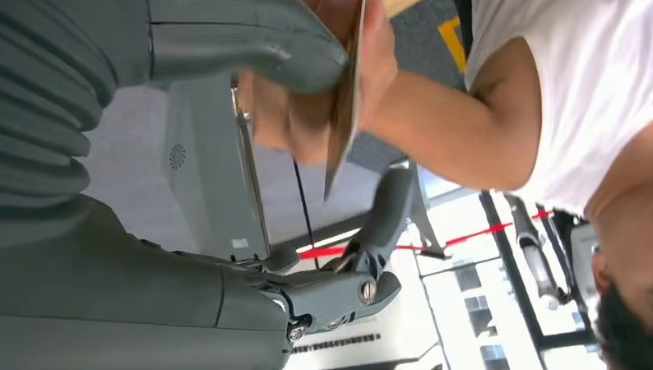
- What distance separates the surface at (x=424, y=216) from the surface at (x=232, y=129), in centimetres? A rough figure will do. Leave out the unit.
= 235
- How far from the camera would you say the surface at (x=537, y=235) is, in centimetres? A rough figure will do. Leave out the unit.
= 164
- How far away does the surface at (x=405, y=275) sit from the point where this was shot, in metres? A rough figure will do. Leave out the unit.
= 5.08
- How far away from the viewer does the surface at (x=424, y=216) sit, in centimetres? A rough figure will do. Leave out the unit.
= 324
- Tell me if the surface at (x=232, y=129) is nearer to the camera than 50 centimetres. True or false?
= False.
